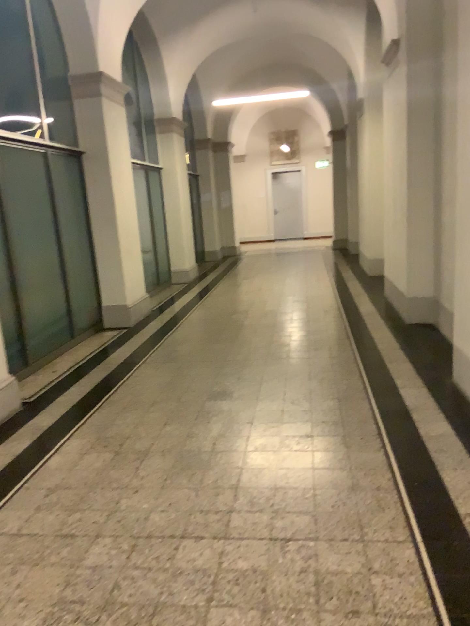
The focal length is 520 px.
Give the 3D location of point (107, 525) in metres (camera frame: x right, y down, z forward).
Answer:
(-0.60, 1.05, 2.46)

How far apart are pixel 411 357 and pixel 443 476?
6.54 feet

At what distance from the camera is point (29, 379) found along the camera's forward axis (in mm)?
4426

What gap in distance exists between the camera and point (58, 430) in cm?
357

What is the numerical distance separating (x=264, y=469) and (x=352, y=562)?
2.76 ft

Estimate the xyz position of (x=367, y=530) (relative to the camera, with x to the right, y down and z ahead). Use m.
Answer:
(0.59, 0.99, 2.29)

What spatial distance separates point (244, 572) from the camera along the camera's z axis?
2090 millimetres

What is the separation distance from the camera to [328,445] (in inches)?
122

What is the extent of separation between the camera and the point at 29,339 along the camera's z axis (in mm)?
4773

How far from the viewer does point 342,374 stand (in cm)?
428

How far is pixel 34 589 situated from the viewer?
2.08 meters

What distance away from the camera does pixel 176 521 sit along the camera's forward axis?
2.46 metres

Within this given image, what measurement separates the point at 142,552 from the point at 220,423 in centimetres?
132

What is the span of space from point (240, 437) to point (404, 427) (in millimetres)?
1029

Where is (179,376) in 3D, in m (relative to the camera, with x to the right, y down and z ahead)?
(-0.48, 0.62, 4.52)

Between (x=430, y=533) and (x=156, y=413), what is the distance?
6.84ft

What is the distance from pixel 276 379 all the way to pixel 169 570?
2.29 meters

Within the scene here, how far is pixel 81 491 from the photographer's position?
2.78 meters
